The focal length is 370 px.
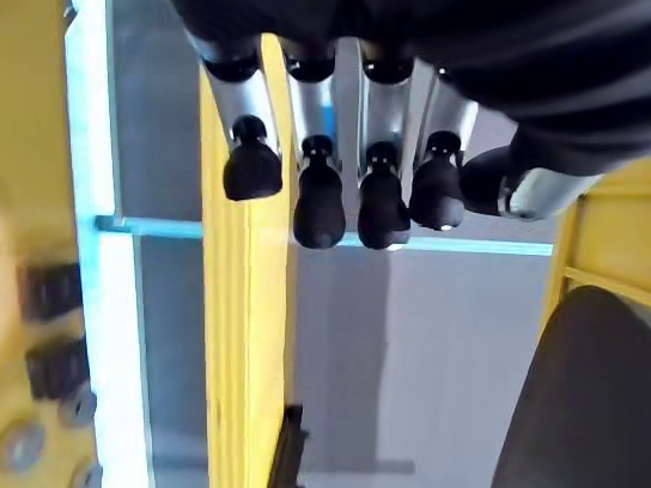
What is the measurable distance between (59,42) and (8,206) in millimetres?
267

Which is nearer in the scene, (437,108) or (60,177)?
(437,108)

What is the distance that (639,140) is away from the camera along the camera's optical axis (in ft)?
0.208

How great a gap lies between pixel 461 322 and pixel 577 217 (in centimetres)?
56.7

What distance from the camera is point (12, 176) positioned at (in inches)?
21.55

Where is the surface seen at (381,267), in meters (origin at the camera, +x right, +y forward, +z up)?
(0.153, 0.991, -0.064)

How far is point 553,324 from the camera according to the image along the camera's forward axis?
0.216 metres

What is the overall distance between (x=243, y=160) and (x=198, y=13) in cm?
6.4

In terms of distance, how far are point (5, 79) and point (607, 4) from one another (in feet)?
2.255

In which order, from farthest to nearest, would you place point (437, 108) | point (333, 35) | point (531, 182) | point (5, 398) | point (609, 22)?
point (5, 398) → point (437, 108) → point (531, 182) → point (333, 35) → point (609, 22)

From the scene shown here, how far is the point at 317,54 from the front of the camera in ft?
0.346

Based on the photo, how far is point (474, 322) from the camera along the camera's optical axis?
1000mm

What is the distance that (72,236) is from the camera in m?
0.668

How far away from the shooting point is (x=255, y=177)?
0.141 metres

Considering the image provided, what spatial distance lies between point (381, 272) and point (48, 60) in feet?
2.535

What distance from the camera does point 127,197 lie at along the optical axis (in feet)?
3.196

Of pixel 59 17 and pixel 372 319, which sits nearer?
pixel 59 17

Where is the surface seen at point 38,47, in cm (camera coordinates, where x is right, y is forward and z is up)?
(-41.1, 57.6, 28.3)

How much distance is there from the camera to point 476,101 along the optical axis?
6.9cm

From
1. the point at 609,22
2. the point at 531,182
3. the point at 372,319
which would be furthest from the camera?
the point at 372,319

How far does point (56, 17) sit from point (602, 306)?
2.577 feet

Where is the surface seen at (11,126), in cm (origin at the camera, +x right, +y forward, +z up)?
(-42.7, 54.2, 15.9)
